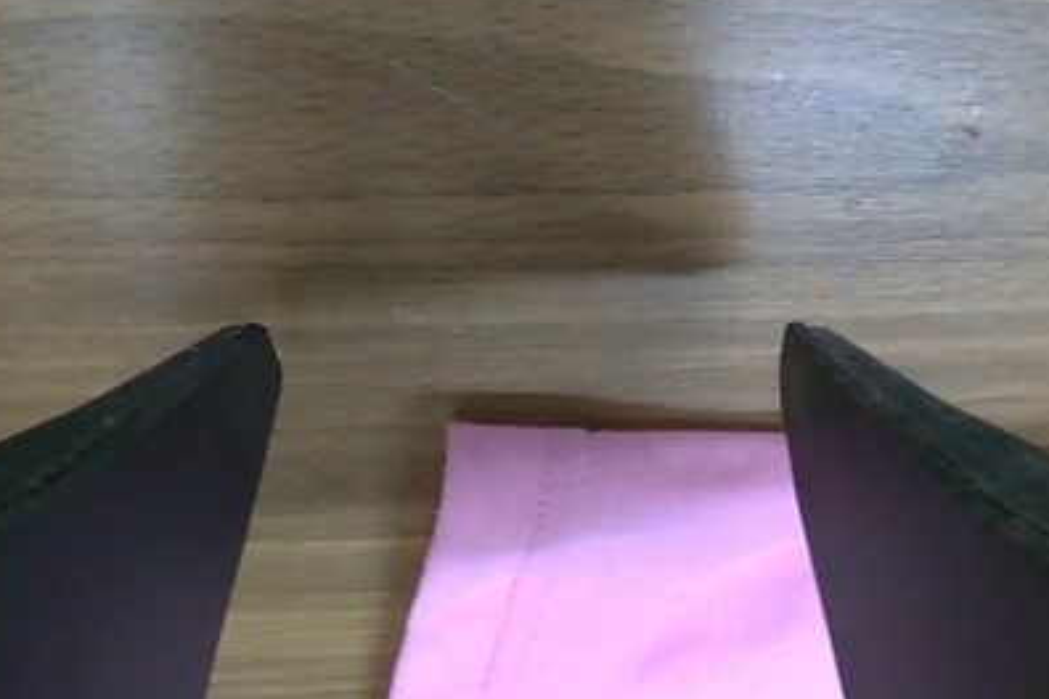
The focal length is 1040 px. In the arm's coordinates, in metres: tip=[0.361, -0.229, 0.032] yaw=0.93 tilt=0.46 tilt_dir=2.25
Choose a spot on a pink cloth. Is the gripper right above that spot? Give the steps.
Pink cloth: pixel (615, 681)
Where the gripper would land: (517, 296)
Offset right in the picture ≈ 0.017 m
Offset up in the picture ≈ -0.087 m
Picture right, in the arm's axes = (cos(yaw), sin(yaw)) = (cos(0.93), sin(0.93)) = (0.598, 0.802)
Picture up, in the arm's axes = (-sin(yaw), cos(yaw)) = (-0.802, 0.598)
Move = offset right × picture right + offset up × picture up = 0.017 × (0.598, 0.802) + (-0.087) × (-0.802, 0.598) = (0.080, -0.038) m
Target = tip + move = (0.361, -0.229) + (0.080, -0.038) = (0.441, -0.267) m
Length of the move = √(0.080² + (-0.038)²) = 0.089 m
Lined up (within 0.02 m)? 0.089 ≥ 0.02, so no
